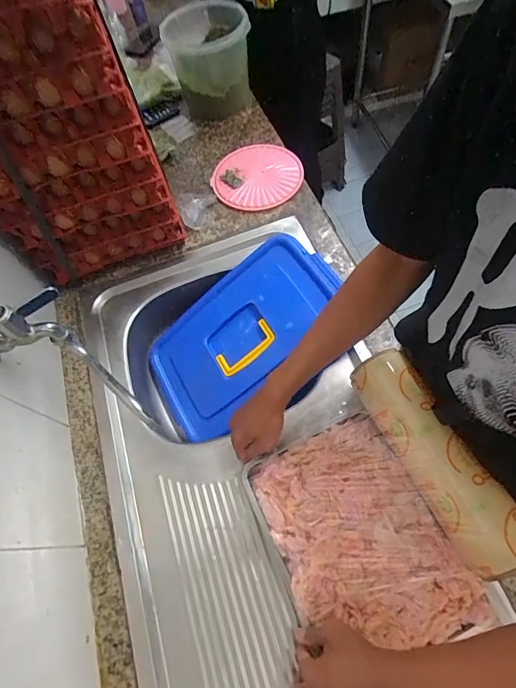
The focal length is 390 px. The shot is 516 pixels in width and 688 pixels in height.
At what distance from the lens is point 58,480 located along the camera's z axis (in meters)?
0.595

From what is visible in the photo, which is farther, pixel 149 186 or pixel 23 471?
pixel 149 186

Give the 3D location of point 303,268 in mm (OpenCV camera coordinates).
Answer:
(84, -140, 722)

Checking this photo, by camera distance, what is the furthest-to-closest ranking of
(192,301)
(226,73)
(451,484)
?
(226,73)
(192,301)
(451,484)

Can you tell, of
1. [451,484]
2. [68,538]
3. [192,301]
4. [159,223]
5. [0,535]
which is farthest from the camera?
[192,301]

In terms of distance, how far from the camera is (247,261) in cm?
78.6

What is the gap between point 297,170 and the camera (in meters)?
0.889

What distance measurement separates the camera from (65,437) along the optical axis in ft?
2.153

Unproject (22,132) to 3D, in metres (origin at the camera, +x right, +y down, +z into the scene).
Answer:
(-0.338, -0.304, 0.556)

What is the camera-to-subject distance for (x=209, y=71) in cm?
88.0

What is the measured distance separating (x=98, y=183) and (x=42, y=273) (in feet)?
0.764

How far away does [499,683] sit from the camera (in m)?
0.354

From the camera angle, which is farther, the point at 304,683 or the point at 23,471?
the point at 23,471

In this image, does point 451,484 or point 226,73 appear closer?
point 451,484

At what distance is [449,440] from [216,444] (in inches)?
14.23

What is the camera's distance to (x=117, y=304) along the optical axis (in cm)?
80.2

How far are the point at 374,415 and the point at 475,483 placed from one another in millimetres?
148

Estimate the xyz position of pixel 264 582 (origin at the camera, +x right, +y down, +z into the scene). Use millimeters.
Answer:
(10, 355, 576)

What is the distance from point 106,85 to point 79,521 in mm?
658

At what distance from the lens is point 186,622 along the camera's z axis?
21.59 inches

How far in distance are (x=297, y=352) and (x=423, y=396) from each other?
192 mm

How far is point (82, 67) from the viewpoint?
20.03 inches

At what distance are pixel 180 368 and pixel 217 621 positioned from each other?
42.9 centimetres
